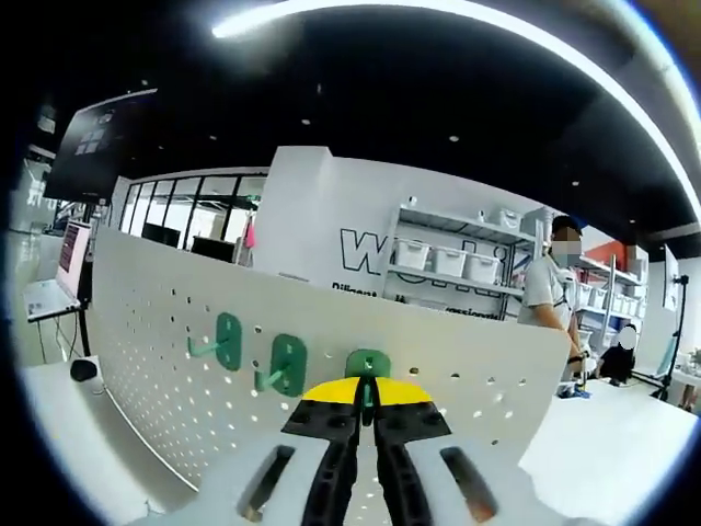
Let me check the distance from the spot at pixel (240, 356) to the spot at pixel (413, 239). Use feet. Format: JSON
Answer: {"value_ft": 8.2}
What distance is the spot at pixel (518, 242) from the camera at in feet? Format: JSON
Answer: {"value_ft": 7.1}
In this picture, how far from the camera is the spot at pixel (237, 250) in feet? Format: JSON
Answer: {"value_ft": 8.1}
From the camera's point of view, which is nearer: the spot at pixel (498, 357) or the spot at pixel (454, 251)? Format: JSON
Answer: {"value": "spot at pixel (498, 357)"}
